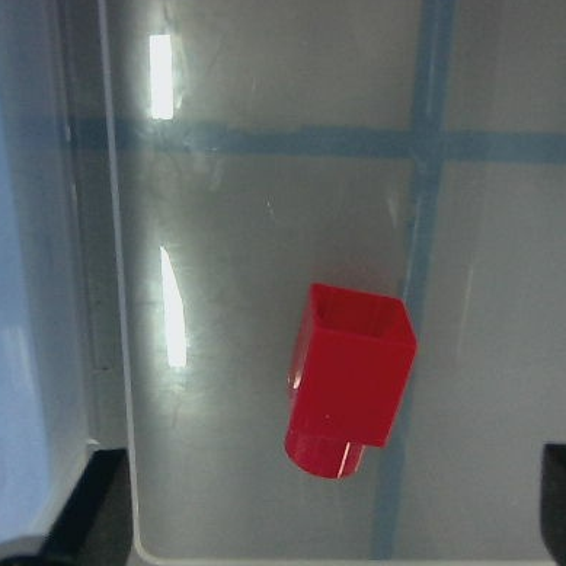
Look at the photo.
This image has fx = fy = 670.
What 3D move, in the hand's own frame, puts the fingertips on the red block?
0.8 cm right, then 0.8 cm up, then 3.7 cm forward
